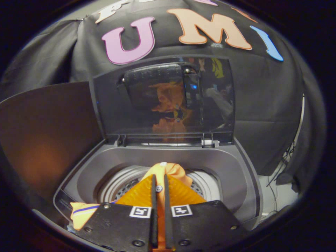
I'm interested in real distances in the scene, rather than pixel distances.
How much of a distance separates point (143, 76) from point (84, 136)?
229 mm

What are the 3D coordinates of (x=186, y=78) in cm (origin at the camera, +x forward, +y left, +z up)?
(21.7, -3.9, 11.4)

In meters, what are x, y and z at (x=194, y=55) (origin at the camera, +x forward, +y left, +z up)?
(0.196, -0.059, 0.174)

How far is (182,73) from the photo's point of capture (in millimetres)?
211

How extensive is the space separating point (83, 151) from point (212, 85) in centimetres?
35.8

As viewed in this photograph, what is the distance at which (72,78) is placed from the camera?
471 mm

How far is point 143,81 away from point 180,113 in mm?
115

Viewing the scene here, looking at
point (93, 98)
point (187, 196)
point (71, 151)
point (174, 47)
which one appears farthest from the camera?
point (174, 47)

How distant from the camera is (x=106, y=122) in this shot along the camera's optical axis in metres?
0.291

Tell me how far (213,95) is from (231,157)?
154 mm

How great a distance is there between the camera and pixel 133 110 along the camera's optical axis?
266 mm

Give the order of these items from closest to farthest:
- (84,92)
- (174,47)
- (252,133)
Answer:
(84,92)
(174,47)
(252,133)

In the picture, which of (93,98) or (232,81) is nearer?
(232,81)

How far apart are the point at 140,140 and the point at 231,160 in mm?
226

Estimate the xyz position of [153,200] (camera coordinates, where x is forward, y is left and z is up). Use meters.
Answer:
(0.077, 0.012, -0.073)

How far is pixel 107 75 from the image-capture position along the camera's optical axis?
9.36 inches

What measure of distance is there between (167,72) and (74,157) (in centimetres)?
31.0

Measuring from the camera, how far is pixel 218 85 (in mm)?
213

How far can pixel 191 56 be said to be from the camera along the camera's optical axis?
0.197 metres

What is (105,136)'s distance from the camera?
1.009 feet

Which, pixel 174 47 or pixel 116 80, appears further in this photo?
pixel 174 47

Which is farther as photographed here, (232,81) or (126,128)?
(126,128)

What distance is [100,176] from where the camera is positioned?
0.226 m
